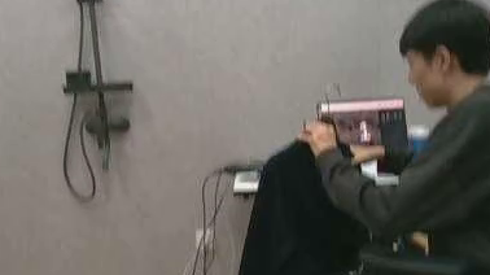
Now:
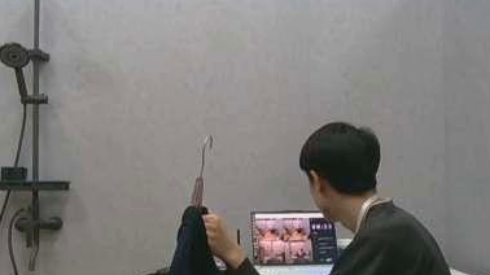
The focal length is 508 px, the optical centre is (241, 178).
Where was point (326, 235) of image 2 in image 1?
[396, 124]
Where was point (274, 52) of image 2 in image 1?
out of view
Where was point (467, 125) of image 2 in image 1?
out of view
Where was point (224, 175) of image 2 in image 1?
[288, 66]
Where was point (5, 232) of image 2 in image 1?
[77, 135]
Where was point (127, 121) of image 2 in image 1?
[185, 14]
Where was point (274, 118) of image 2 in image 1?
[339, 1]
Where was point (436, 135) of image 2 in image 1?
out of view
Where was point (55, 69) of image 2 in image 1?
out of view
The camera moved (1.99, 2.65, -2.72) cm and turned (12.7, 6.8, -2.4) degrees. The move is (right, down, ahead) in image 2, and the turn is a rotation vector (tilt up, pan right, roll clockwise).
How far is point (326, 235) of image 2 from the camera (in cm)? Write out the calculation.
Match in image 1: (396, 124)
Lens distortion: small
Corrected for the turn = (396, 124) rotated by (-12.7, -6.8, 2.4) degrees = (332, 242)
Disparity in y = 242 - 235 = 7 px, too small to triangulate
Estimated depth ~ 205.0 cm
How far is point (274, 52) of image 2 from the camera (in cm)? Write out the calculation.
Match in image 1: out of view, so can't triangulate
Estimated depth ~ 224.3 cm
